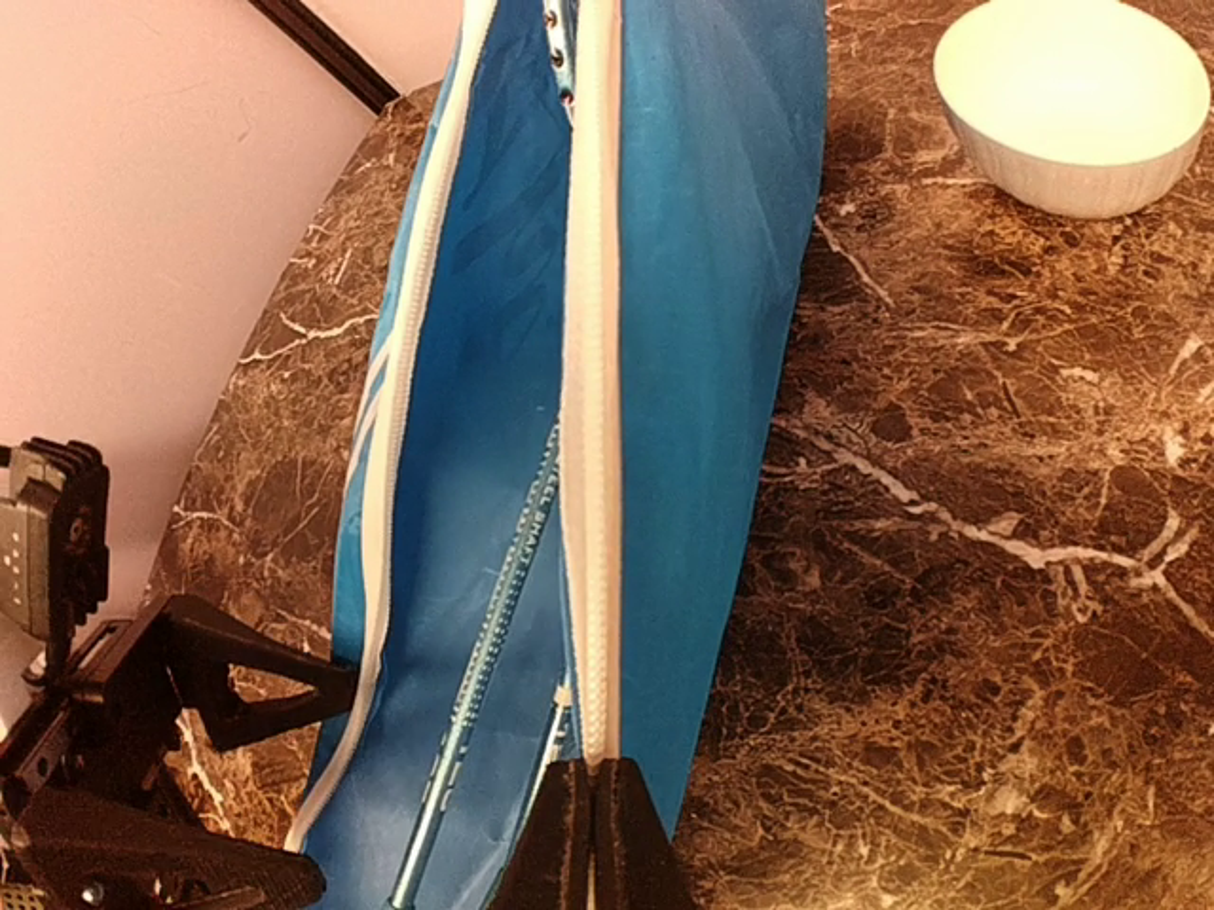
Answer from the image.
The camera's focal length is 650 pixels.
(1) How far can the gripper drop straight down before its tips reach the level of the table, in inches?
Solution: 5.7
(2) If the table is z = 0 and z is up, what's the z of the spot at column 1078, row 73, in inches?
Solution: 1.4
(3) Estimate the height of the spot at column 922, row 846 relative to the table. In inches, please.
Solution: 0.0
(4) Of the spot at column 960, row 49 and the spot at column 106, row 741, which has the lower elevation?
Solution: spot at column 960, row 49
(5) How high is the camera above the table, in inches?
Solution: 9.3
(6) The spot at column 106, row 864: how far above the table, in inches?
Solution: 7.0
